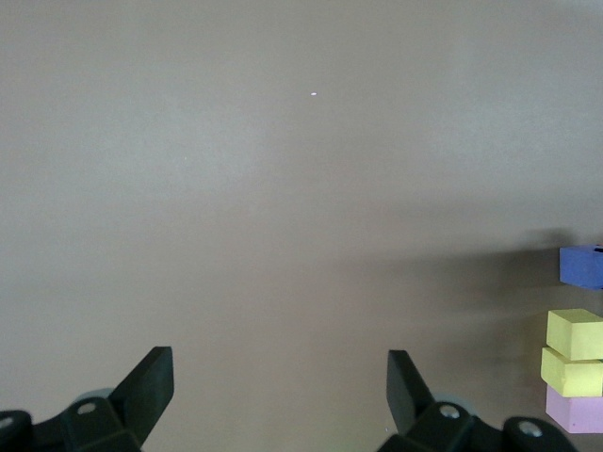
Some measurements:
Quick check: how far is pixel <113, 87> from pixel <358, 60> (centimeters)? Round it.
The distance is about 40 cm.

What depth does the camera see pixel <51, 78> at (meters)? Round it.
0.59 m.

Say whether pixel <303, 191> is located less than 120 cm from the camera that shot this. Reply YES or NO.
YES

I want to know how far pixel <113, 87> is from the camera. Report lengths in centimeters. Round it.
59 cm from the camera.

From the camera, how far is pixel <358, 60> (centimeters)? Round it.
58 cm, roughly.

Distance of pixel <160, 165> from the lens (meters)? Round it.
It's about 0.61 m away.

